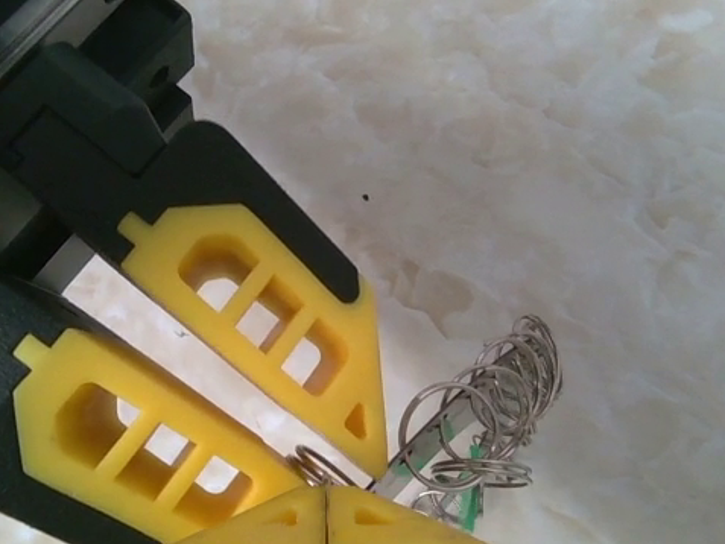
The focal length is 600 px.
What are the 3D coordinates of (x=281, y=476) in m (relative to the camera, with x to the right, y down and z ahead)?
(-0.014, 0.034, 0.098)

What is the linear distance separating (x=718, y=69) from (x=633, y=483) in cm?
21.4

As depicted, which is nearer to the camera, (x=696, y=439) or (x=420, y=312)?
(x=696, y=439)

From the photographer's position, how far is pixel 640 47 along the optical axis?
0.33 meters

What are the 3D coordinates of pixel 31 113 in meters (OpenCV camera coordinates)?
(-0.045, -0.022, 0.079)

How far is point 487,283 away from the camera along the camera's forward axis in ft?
0.93

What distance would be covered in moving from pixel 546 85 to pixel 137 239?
29.2 cm

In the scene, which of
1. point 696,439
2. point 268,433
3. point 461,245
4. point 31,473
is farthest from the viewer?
point 461,245

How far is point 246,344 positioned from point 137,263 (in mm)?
21

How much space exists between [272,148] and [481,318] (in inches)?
6.09

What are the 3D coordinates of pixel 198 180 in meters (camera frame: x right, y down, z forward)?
(-0.025, -0.014, 0.089)

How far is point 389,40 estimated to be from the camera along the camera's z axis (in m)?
0.36

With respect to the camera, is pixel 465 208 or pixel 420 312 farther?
pixel 465 208

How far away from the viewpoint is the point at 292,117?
13.80 inches

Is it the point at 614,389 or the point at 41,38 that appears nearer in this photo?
the point at 41,38

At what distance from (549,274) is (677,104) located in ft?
0.38

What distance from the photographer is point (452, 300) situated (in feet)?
0.93

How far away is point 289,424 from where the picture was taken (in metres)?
0.27

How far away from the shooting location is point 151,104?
4.79 inches

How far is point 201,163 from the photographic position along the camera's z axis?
0.09 metres

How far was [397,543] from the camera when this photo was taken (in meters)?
0.07

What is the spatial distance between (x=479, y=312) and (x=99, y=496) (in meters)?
0.21

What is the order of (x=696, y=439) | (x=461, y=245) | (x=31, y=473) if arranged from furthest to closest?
(x=461, y=245) → (x=696, y=439) → (x=31, y=473)
